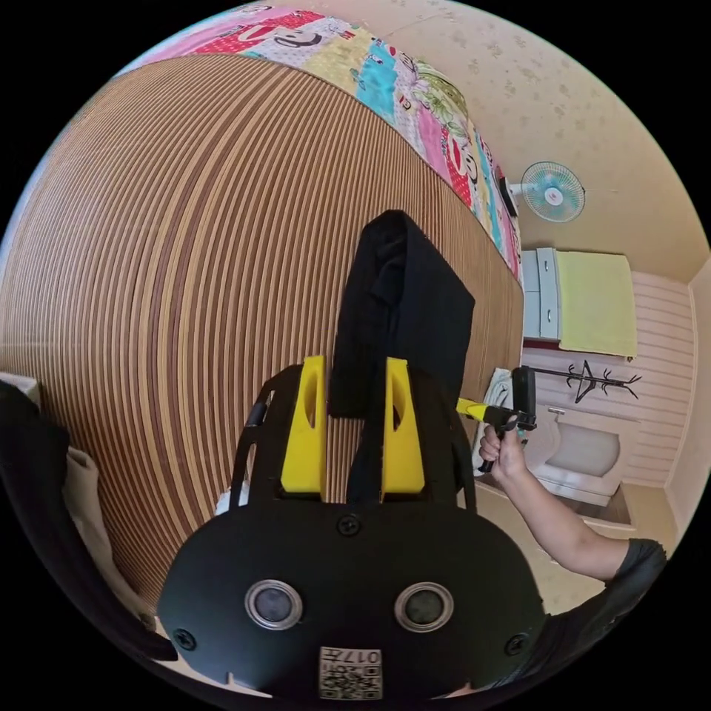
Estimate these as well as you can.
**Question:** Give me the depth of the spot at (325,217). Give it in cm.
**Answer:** 22 cm or so.

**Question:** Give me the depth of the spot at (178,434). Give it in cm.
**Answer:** 15 cm or so.

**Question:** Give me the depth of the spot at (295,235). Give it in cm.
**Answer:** 21 cm or so.

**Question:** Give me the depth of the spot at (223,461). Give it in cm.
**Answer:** 19 cm or so.

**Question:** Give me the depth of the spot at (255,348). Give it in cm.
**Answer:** 20 cm or so.

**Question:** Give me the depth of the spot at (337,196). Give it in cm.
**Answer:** 23 cm or so.

